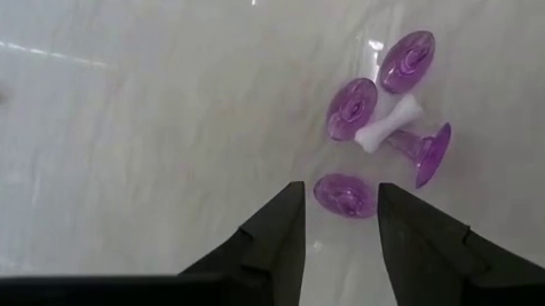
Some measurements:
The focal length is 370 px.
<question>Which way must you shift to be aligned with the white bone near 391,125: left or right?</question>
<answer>right</answer>
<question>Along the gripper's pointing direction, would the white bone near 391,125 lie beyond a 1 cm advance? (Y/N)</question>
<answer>Y</answer>
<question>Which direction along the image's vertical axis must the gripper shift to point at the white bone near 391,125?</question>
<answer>up</answer>
